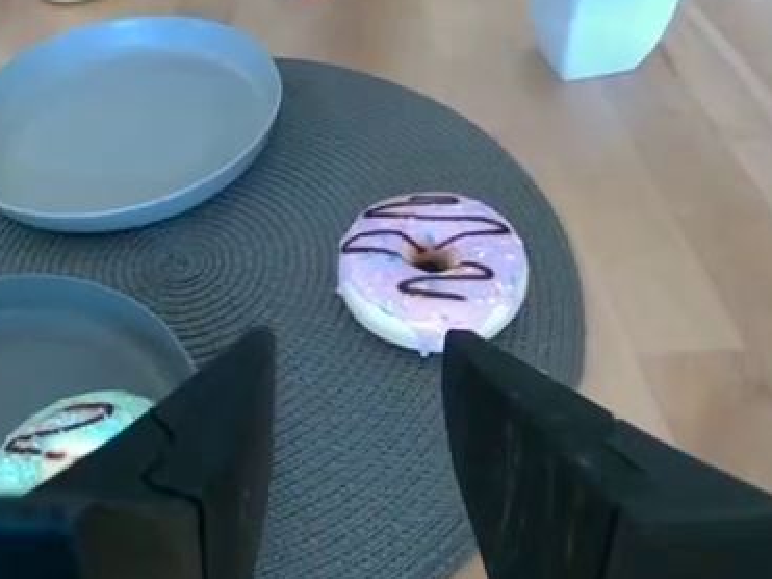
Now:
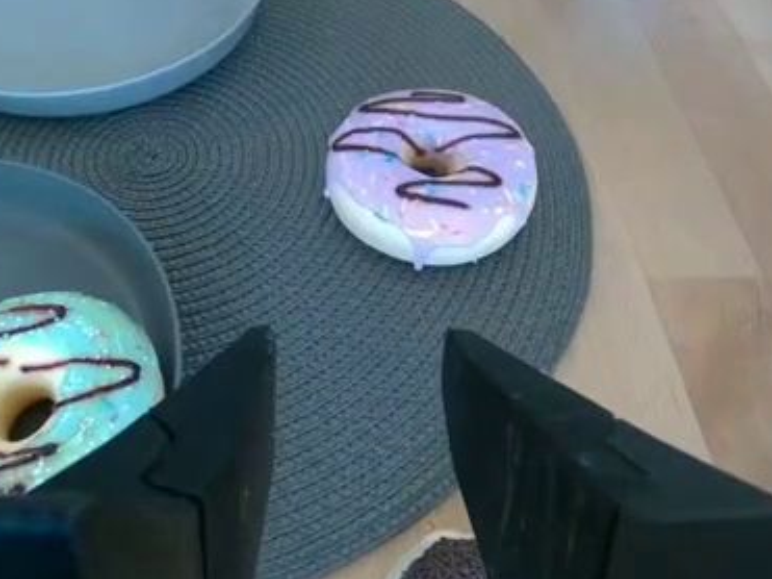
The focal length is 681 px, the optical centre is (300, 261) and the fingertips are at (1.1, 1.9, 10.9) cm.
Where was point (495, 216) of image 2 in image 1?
[489, 306]
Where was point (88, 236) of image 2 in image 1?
[128, 339]
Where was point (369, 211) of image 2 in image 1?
[375, 306]
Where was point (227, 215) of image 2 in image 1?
[252, 314]
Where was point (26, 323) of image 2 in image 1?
[79, 420]
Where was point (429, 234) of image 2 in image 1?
[431, 324]
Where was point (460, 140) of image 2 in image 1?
[456, 238]
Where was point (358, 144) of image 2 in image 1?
[365, 246]
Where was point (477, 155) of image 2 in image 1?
[471, 250]
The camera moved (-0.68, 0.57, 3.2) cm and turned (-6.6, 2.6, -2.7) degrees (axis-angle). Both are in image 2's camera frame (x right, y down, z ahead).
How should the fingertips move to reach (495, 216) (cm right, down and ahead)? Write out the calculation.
In image 1: (489, 306)
Lens distortion: small
Corrected for the turn = (489, 306) rotated by (6.6, -2.6, 2.7) degrees = (455, 235)
Parallax in x = 455 - 495 = -40 px
Pixels from centre = 455 - 300 = 155 px
Depth = (focal length * move right - pixels from centre * move ahead) / parallax = (681 * (-0.68) - 155 * 3.2) / (-40) = (-463.08 - 496) / (-40) = -959.08 / (-40) = 24.0 cm
Right of the camera = (x - centre x) * depth / focal length = (495 - 300) * 24.0 / 681 = 6.9 cm
Down from the camera = (y - centre y) * depth / focal length = (216 - 261) * 24.0 / 681 = -1.6 cm
Offset = (right, down, depth) - fingertips = (6.9, -1.6, 24.0) - (1.1, 1.9, 10.9) = (5.8, -3.5, 13.1) cm
Between the fingers? no
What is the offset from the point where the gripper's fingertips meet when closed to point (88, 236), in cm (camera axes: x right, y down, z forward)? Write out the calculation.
In image 1: (128, 339)
Lens distortion: small
Corrected for the turn = (128, 339) rotated by (6.6, -2.6, 2.7) degrees = (94, 252)
Parallax in y = 252 - 236 = 16 px
Pixels from centre = 252 - 261 = -9 px
Depth = (focal length * move down - pixels from centre * move ahead) / parallax = (681 * 0.57 - (-9) * 3.2) / 16 = (388.17 - (-28.8)) / 16 = 416.97 / 16 = 26.1 cm
Right of the camera = (x - centre x) * depth / focal length = (88 - 300) * 26.1 / 681 = -8.1 cm
Down from the camera = (y - centre y) * depth / focal length = (236 - 261) * 26.1 / 681 = -1.0 cm
Offset = (right, down, depth) - fingertips = (-8.1, -1.0, 26.1) - (1.1, 1.9, 10.9) = (-9.2, -2.9, 15.2) cm
Between the fingers? no
